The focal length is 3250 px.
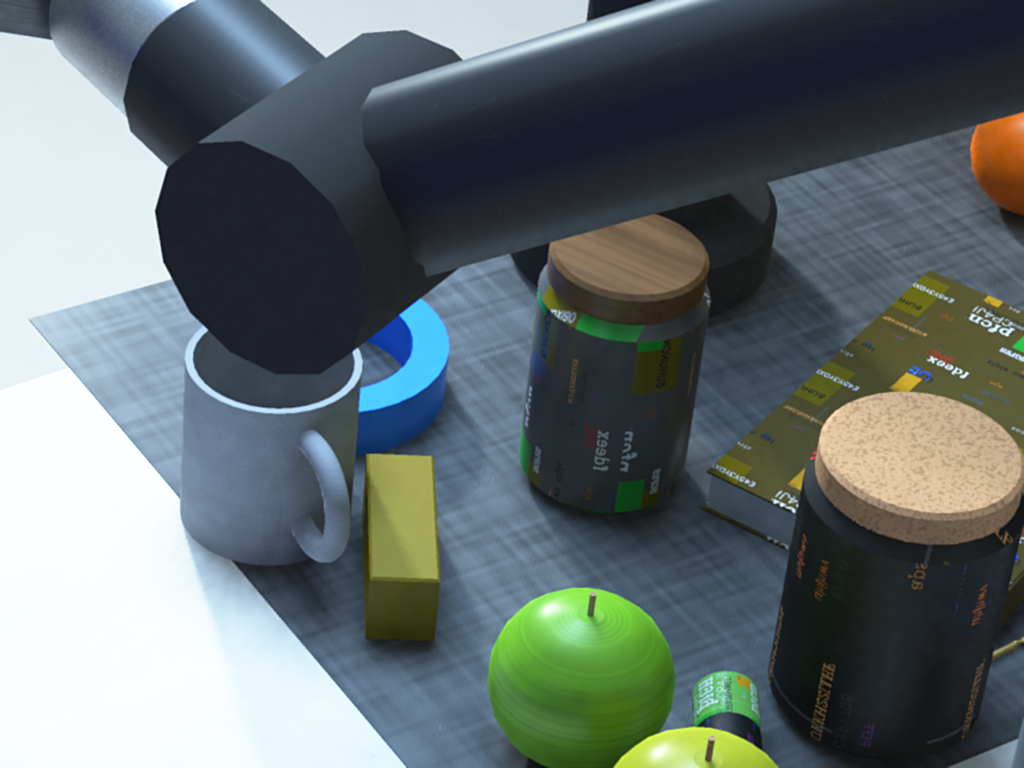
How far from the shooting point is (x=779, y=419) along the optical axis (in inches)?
54.80

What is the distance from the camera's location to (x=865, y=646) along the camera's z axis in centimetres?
121.7

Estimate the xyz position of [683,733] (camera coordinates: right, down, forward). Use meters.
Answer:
(0.061, 0.125, 1.161)

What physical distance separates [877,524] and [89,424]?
1.212 ft

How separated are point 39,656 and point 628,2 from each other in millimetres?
389

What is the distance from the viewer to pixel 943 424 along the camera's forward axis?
4.021 feet

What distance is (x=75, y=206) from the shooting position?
9.973 ft

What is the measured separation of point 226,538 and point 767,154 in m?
0.545

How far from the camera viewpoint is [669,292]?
129.7 cm

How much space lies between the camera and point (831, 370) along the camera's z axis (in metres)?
1.424

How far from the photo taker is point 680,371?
132.2cm

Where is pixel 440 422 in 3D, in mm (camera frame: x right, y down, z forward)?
(-31, 17, 1403)

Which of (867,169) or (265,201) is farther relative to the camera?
(867,169)

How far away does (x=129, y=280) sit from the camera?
2.951 metres

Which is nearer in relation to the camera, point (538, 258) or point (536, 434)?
point (536, 434)

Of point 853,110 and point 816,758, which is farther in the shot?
point 816,758

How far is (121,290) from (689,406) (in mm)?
1652

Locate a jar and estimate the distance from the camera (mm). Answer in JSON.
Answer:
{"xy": [615, 365], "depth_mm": 1309}
